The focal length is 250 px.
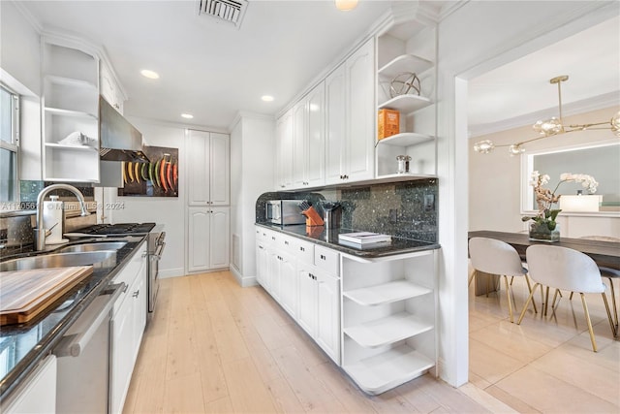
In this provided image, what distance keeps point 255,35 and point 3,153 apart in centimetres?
189

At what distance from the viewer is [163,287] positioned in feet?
11.6

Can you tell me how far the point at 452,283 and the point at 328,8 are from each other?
1982 millimetres

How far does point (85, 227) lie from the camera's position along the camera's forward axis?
246 cm

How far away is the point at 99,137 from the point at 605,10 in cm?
313

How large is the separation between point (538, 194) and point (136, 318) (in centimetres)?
405

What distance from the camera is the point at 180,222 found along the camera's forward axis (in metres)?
4.01

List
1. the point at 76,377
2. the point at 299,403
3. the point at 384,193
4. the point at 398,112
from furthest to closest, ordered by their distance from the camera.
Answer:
the point at 384,193
the point at 398,112
the point at 299,403
the point at 76,377

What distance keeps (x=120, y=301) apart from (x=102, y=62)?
205 cm

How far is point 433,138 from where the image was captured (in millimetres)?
1757

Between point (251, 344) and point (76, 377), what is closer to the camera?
point (76, 377)

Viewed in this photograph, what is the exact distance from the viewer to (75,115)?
207 centimetres

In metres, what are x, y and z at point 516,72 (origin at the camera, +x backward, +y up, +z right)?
(-2.73, 1.45, 2.23)

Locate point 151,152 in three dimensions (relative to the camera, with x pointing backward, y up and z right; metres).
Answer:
(-3.78, 0.81, -2.36)

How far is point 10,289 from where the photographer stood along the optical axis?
34.1 inches

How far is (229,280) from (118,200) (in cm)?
196

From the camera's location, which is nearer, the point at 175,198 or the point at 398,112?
the point at 398,112

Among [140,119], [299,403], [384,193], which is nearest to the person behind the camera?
[299,403]

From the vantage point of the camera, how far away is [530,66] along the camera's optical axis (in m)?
2.61

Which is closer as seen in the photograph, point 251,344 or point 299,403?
point 299,403

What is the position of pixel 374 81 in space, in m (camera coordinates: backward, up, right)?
(-1.88, 0.93, 0.48)

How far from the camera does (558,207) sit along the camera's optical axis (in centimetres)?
388

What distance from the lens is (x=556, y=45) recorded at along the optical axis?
90.0 inches
